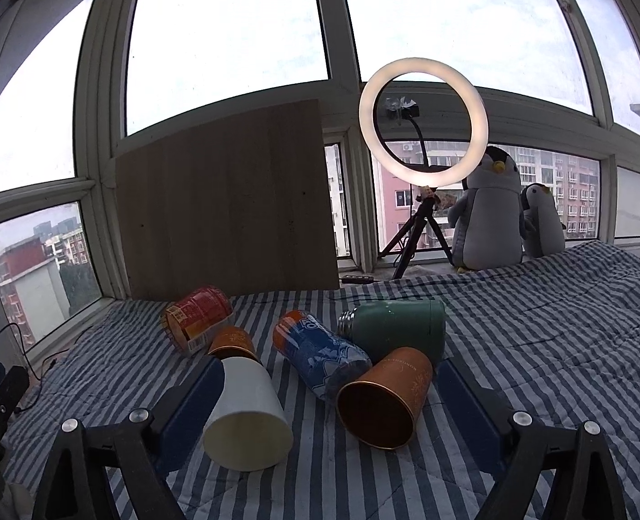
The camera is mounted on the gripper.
between the spot at (x=156, y=218) and the green flask which is further from camera
Answer in a sentence. -> Given the spot at (x=156, y=218) and the green flask, the farther one from the lens is the spot at (x=156, y=218).
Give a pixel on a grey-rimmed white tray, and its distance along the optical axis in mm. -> I can't see the grey-rimmed white tray here.
Which of these two is further from the camera: the spot at (x=459, y=166), the copper cup at pixel (x=385, y=403)? Answer in a sentence. -> Out of the spot at (x=459, y=166) and the copper cup at pixel (x=385, y=403), the one further from the camera is the spot at (x=459, y=166).
Find the white cup and give the pixel. -> (x=247, y=419)
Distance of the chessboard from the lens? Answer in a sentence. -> This image doesn't seem to have a chessboard in it.
What's the depth of the blue bottle in this frame? Answer in a sentence. -> Judging by eye, the blue bottle is 252 mm from the camera.
